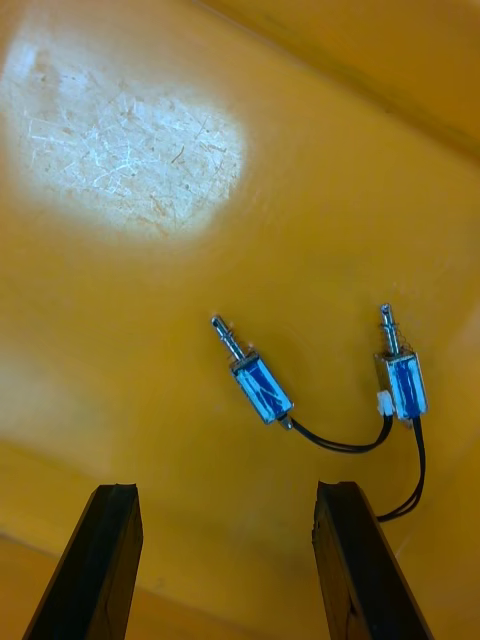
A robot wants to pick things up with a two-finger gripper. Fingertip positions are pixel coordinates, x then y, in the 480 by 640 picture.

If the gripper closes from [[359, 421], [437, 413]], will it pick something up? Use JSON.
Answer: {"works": true}

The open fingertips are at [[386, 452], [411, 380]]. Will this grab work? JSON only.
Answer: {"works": false, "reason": "finger_hits_object"}

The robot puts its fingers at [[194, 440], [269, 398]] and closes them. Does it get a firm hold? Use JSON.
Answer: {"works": false, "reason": "finger_hits_object"}

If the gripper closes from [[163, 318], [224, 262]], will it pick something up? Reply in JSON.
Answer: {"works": false, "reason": "misses"}

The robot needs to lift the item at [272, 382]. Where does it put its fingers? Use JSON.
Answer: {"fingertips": [[216, 388], [282, 343]]}

